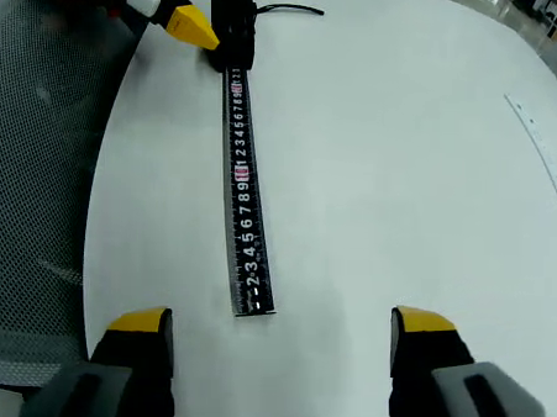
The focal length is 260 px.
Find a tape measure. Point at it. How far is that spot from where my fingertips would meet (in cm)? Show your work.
Where the fingertips would meet: at (291, 308), depth ≈ 12.5 cm
Tape measure: at (250, 275), depth ≈ 16.0 cm
Forward = object depth - fingertip depth = 16.0 - 12.5 = 3.5 cm
Right of the fingertips ≈ -2.6 cm
Down from the fingertips ≈ -0.6 cm
Total distance = sqrt(forward^2 + right^2 + down^2) = sqrt(3.5^2 + (-2.6)^2 + (-0.6)^2) = 4.4 cm
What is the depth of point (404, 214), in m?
0.202
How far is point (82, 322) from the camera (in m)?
0.146
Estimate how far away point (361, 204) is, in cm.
20.4
